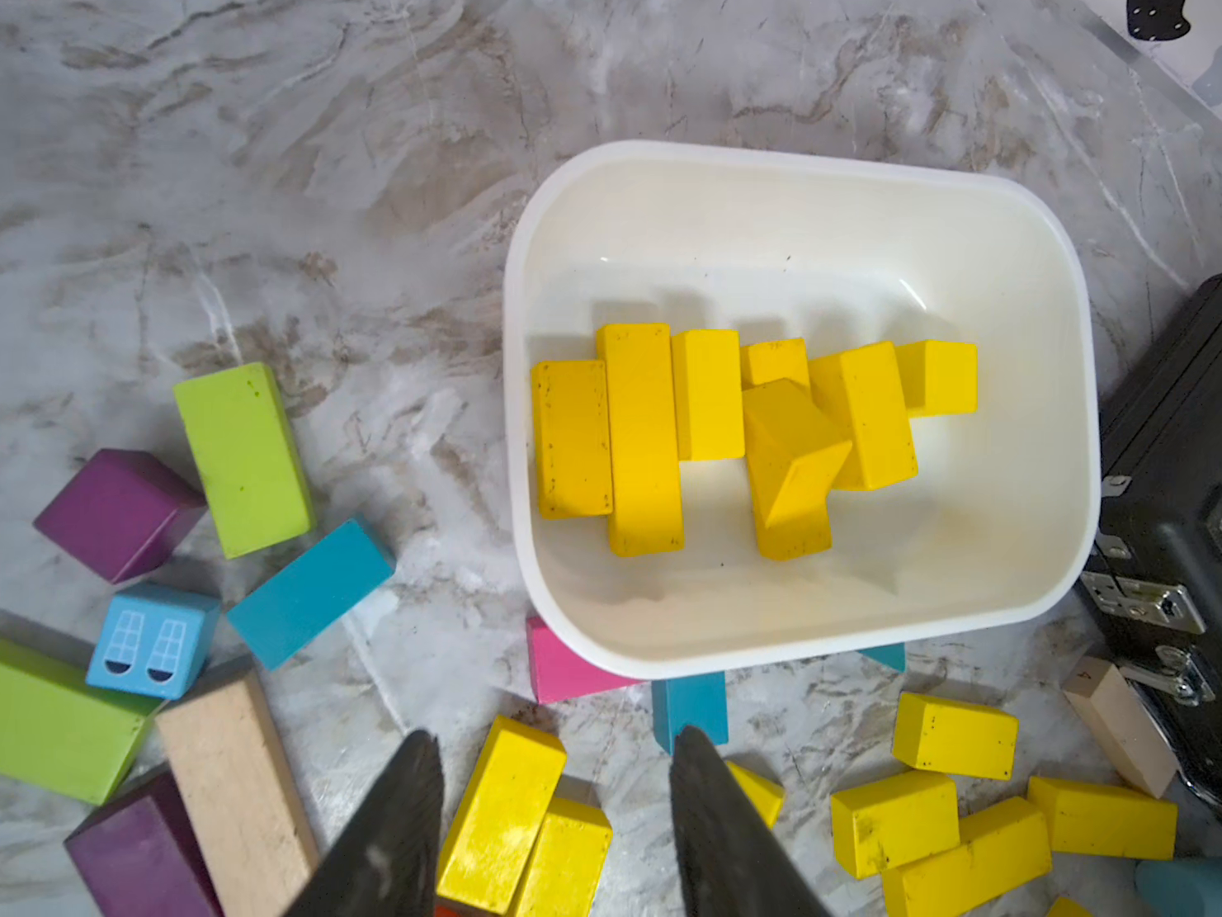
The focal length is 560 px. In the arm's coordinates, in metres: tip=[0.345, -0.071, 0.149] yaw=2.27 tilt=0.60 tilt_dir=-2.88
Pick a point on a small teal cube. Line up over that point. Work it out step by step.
Small teal cube: at (158, 630)
Where the gripper would land: (468, 599)
Offset right in the picture ≈ -0.102 m
Offset up in the picture ≈ 0.000 m
Picture right, in the arm's axes = (cos(yaw), sin(yaw)) = (cos(2.27), sin(2.27)) = (-0.644, 0.765)
Picture up, in the arm's axes = (-sin(yaw), cos(yaw)) = (-0.765, -0.644)
Move = offset right × picture right + offset up × picture up = -0.102 × (-0.644, 0.765) + 0.000 × (-0.765, -0.644) = (0.066, -0.078) m
Goal = tip + move = (0.345, -0.071) + (0.066, -0.078) = (0.411, -0.149) m
Distance to move = √(0.066² + (-0.078)²) = 0.102 m
Lined up before the move (within 0.02 m)? 0.102 ≥ 0.02, so no
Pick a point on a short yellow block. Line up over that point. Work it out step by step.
Short yellow block: at (950, 736)
Where the gripper would land: (468, 599)
Offset right in the picture ≈ 0.227 m
Offset up in the picture ≈ -0.071 m
Picture right, in the arm's axes = (cos(yaw), sin(yaw)) = (cos(2.27), sin(2.27)) = (-0.644, 0.765)
Picture up, in the arm's axes = (-sin(yaw), cos(yaw)) = (-0.765, -0.644)
Move = offset right × picture right + offset up × picture up = 0.227 × (-0.644, 0.765) + (-0.071) × (-0.765, -0.644) = (-0.092, 0.219) m
Goal = tip + move = (0.345, -0.071) + (-0.092, 0.219) = (0.253, 0.148) m
Distance to move = √((-0.092)² + 0.219²) = 0.238 m
Lined up before the move (within 0.02 m)? 0.238 ≥ 0.02, so no
